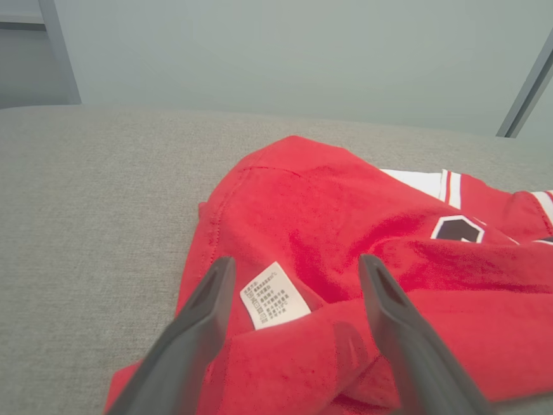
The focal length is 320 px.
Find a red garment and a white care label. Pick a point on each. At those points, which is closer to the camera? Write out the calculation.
Red garment: at (306, 208), depth ≈ 18.9 cm
White care label: at (275, 305), depth ≈ 14.4 cm
Compare the depths: 14.4 < 18.9
Answer: white care label
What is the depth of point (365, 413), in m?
0.133
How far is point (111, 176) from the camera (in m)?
0.241
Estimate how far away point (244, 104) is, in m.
0.671
